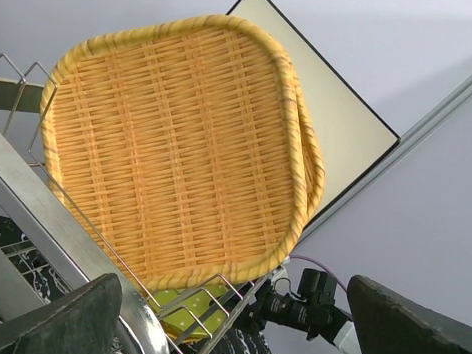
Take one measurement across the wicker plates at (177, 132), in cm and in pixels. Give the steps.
Actual size: about 19.2 cm
Edges: (157, 25), (206, 278)
Size in pixels = sqrt((206 - 157)^2 + (278 - 25)^2) = 258 px
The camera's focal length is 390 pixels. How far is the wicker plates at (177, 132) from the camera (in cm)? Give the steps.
Depth = focal length * actual size / size in pixels = 390 * 19.2 / 258 = 29.0 cm
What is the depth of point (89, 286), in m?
0.125
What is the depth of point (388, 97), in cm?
83.0
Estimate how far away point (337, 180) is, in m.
0.387
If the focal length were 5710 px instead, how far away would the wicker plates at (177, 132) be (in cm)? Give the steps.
Depth = focal length * actual size / size in pixels = 5710 * 19.2 / 258 = 424.9 cm
